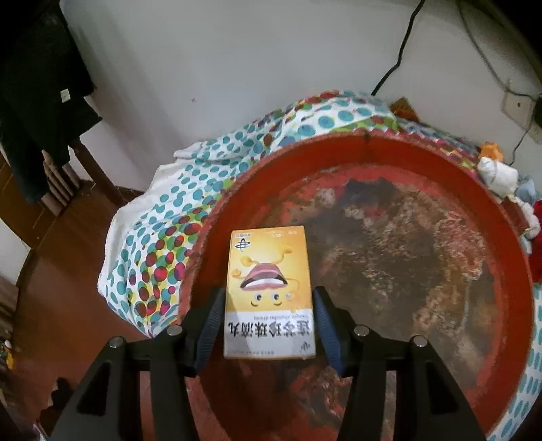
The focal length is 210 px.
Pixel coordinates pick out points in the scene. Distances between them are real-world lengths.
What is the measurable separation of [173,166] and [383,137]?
487mm

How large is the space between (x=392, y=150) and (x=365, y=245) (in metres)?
0.124

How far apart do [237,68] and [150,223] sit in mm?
384

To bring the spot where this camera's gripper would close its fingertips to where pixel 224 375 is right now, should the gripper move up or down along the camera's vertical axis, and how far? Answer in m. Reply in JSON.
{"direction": "down", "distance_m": 0.052}

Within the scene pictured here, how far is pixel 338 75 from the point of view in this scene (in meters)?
0.298

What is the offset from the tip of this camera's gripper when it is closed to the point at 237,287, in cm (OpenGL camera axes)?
(-1.8, 0.3, 0.8)

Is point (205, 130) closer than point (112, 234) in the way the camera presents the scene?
No

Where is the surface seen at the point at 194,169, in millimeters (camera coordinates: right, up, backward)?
(-187, 166, -494)

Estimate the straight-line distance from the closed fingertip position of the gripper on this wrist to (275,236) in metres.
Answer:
0.035

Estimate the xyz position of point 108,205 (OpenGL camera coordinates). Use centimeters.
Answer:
(-121.3, 22.3, -124.6)

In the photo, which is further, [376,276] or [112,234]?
[112,234]

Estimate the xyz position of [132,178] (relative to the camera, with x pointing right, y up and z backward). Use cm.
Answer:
(-75.5, 31.4, -96.4)

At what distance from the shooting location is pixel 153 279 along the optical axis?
0.285m

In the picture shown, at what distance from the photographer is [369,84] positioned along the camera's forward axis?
0.284m

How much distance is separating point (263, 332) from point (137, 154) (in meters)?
0.971

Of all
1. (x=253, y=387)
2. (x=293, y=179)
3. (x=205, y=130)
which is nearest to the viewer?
(x=253, y=387)

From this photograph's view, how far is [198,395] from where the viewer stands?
82 millimetres

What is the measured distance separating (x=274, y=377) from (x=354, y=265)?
0.336ft

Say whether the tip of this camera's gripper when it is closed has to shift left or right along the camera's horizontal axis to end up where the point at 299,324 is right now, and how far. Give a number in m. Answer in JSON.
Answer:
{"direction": "right", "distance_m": 0.018}

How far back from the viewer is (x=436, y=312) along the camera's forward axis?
4.62 inches

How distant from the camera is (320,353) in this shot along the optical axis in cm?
12.1

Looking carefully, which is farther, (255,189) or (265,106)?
(265,106)

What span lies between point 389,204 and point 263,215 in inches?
4.98

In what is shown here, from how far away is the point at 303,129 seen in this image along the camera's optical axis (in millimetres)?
259

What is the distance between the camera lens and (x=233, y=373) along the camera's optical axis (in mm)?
113

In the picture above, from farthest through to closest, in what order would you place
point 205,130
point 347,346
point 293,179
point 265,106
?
point 205,130
point 265,106
point 293,179
point 347,346

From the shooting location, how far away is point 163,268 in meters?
0.290
